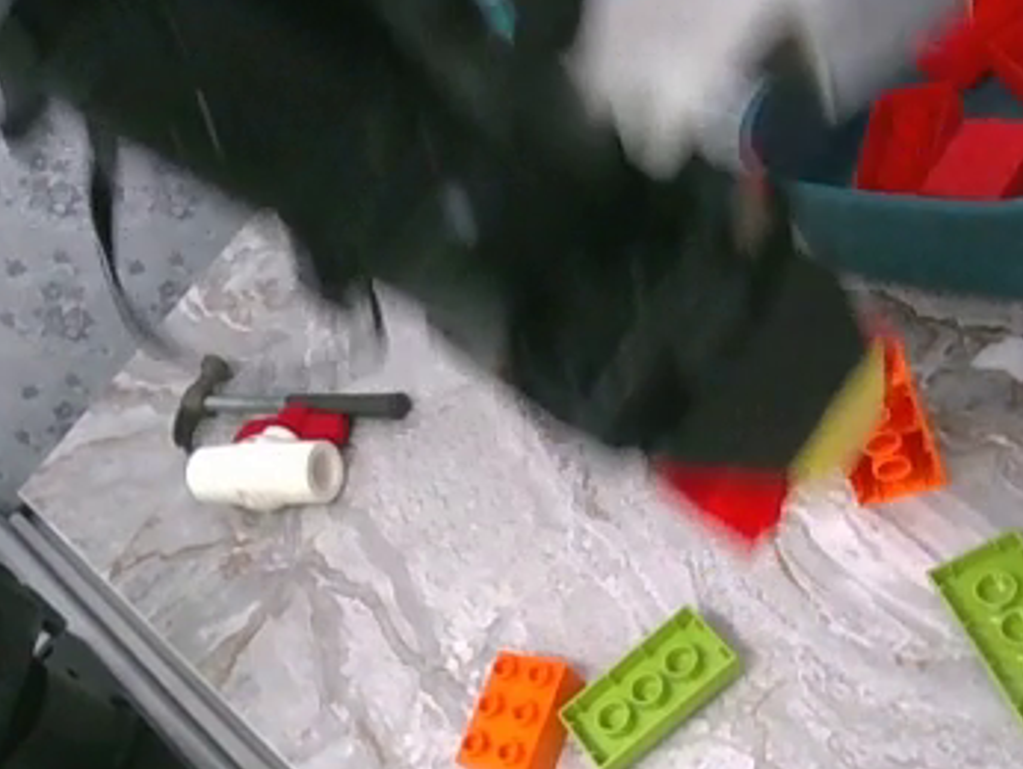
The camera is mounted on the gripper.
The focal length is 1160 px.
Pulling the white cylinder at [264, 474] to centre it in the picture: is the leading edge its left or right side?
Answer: Right
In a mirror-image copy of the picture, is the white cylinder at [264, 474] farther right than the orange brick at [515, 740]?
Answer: Yes
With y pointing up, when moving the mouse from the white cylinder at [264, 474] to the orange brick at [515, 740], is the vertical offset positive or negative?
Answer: Negative
